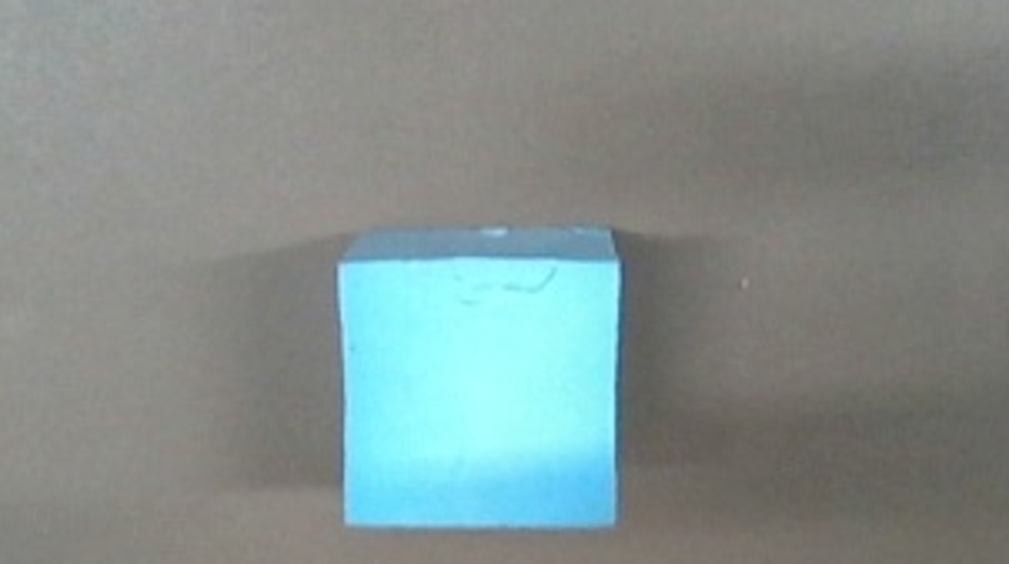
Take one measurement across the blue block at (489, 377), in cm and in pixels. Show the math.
Actual span: about 5.7 cm
Opposite edges: (345, 377), (616, 377)
Apparent span = 616 - 345 = 271 px
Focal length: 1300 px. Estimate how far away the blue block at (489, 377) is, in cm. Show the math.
Depth = focal length * actual span / apparent span = 1300 * 5.7 / 271 = 27.3 cm
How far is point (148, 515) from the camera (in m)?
0.348
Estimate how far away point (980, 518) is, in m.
0.349
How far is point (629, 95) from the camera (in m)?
0.324
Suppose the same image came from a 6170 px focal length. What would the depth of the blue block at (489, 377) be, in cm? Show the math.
Depth = focal length * actual span / apparent span = 6170 * 5.7 / 271 = 129.8 cm
